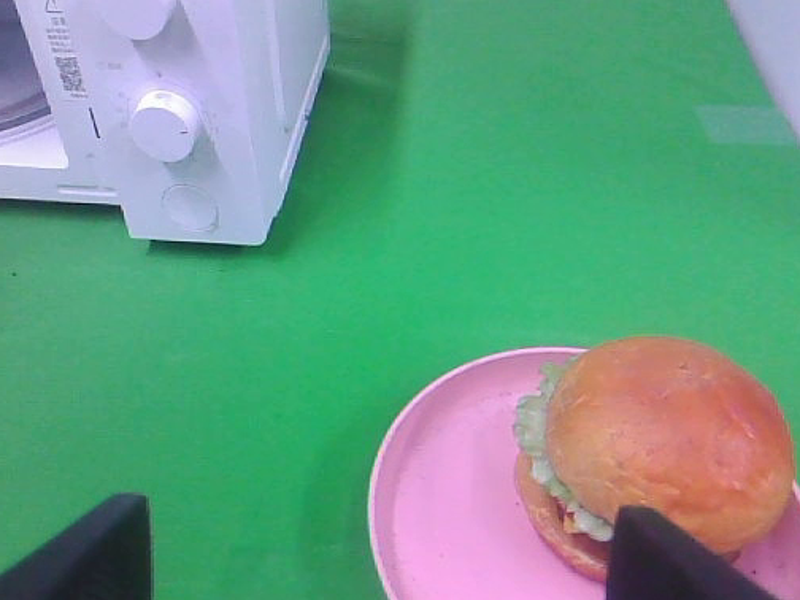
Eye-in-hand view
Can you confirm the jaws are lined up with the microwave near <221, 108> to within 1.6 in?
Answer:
no
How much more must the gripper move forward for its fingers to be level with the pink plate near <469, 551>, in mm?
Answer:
220 mm
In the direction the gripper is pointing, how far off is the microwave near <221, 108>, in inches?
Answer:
14.6 in
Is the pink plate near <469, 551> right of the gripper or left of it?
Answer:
right
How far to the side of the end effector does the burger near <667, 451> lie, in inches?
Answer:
4.5 in right
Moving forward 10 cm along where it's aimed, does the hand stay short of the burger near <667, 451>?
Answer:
yes
